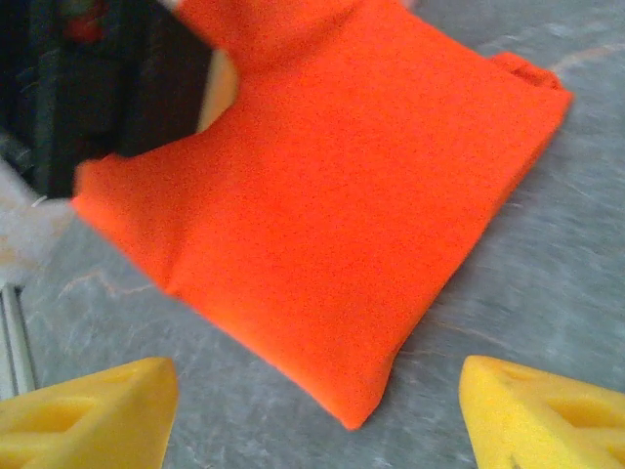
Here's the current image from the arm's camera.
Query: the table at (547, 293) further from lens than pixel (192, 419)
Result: Nope
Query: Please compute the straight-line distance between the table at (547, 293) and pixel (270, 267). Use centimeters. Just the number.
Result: 12.6
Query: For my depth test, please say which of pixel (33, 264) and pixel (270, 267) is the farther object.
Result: pixel (33, 264)
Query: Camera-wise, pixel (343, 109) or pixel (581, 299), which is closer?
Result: pixel (581, 299)
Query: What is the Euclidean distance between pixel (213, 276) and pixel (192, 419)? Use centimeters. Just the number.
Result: 12.6
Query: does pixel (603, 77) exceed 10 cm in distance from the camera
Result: Yep
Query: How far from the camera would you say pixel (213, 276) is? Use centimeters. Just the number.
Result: 18.7
